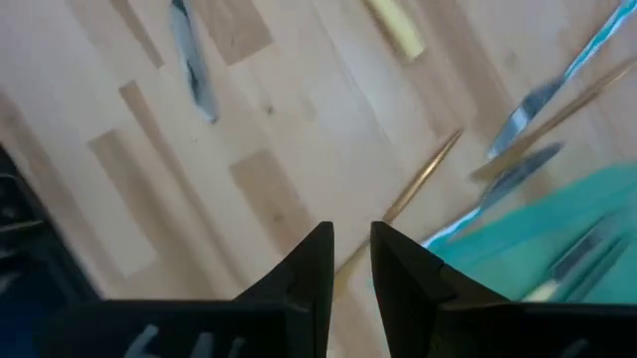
how far in front of the tool tip is the shiny knife located at (193, 64), along the approach
a) 6.4 cm
b) 30.8 cm
c) 10.8 cm
d) 18.2 cm
Answer: d) 18.2 cm
The shiny knife located at (193, 64): how far above or below the gripper axis, as the wrist camera sees it?
a) down 5.5 cm
b) up 5.5 cm
Answer: b) up 5.5 cm
Report fingertip-to-blue-patterned handle located at (593, 44) range.
a) 55.7 cm
b) 36.6 cm
Answer: b) 36.6 cm
